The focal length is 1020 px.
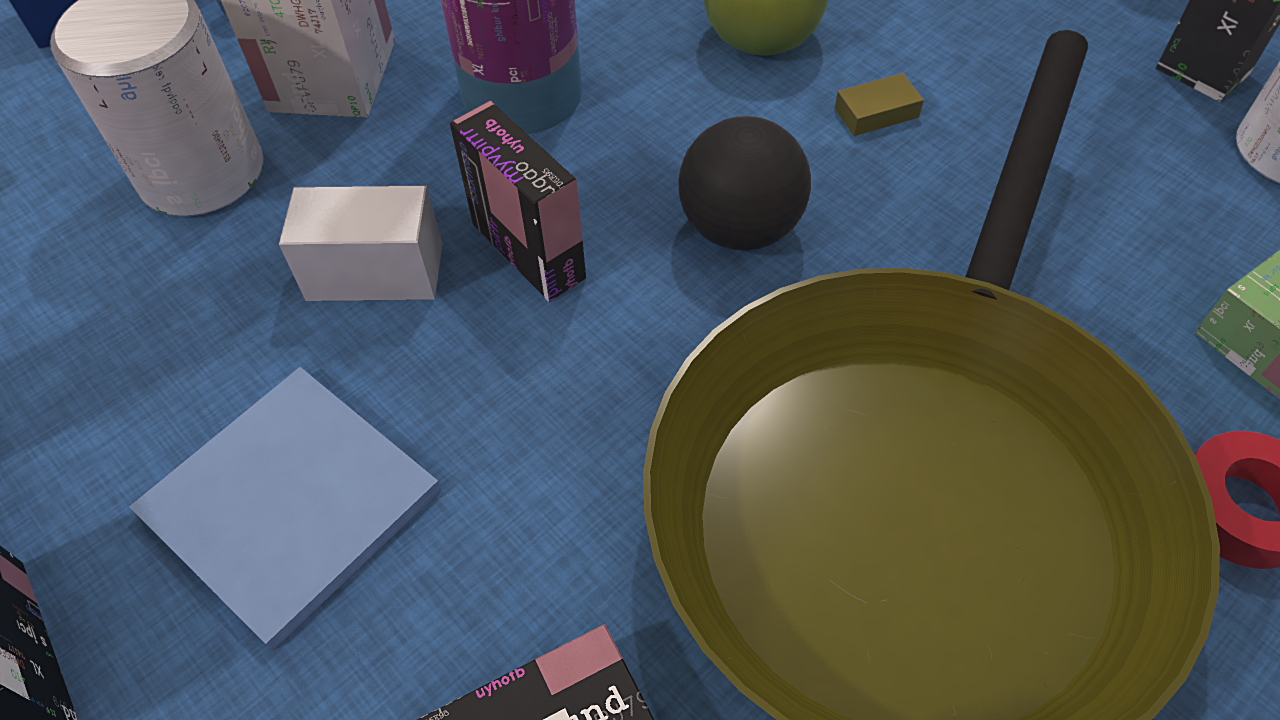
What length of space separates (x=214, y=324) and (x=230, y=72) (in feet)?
0.677

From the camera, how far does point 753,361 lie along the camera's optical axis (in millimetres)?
499

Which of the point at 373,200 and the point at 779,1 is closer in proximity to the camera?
the point at 373,200

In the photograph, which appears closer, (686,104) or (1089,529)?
(1089,529)

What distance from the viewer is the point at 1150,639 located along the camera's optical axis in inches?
16.31

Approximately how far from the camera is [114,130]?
1.748 feet

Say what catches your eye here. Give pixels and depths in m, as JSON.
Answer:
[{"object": "box", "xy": [362, 243], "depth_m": 0.513}, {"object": "ball", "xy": [744, 183], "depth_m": 0.513}]

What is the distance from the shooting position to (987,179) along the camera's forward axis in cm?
59.5

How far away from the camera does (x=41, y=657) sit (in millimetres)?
428

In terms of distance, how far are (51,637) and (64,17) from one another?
308 millimetres

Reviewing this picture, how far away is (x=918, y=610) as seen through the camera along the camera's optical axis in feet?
1.463

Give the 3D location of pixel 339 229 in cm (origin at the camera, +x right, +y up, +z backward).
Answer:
(-15.3, 6.6, -51.8)

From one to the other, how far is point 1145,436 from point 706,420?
0.198 m

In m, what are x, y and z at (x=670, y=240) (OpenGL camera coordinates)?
(0.017, 0.067, -0.573)

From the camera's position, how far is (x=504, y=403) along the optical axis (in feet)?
1.688

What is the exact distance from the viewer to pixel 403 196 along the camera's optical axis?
1.739ft

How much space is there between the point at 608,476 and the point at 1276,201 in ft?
1.367
